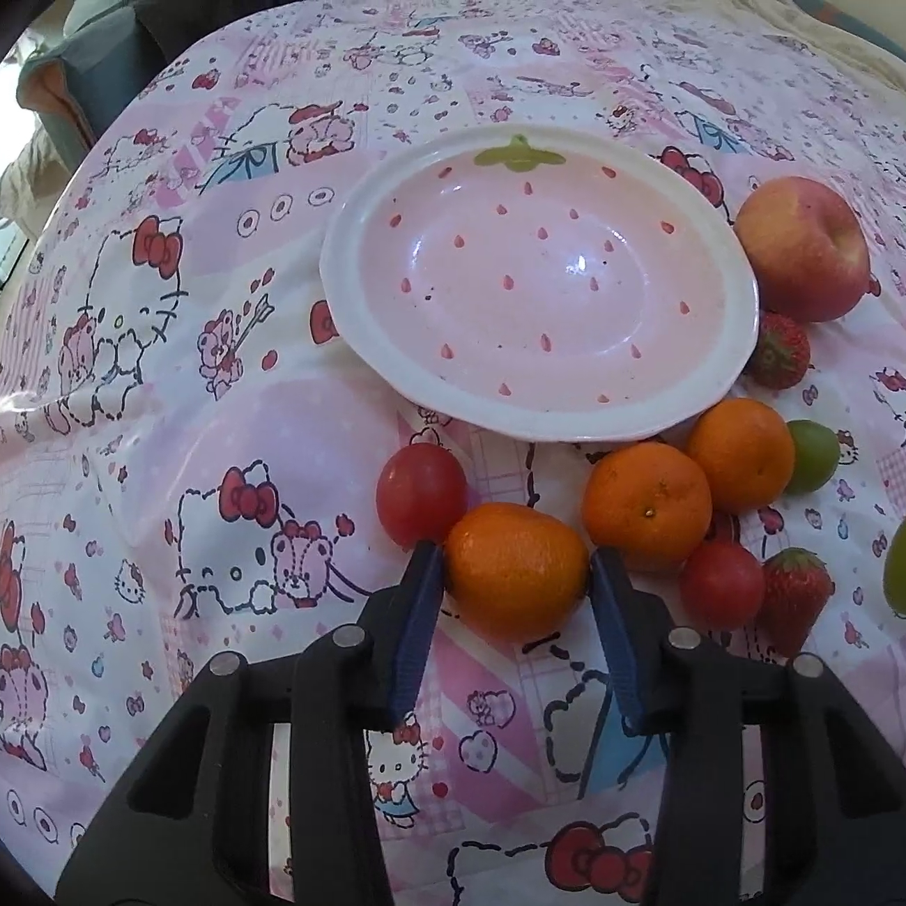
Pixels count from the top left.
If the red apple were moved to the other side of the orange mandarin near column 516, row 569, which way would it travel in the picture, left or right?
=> left
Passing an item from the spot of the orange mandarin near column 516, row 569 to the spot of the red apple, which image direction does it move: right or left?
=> right
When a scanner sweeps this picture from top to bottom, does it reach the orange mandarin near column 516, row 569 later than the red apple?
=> yes
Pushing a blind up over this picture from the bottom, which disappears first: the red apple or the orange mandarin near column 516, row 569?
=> the orange mandarin
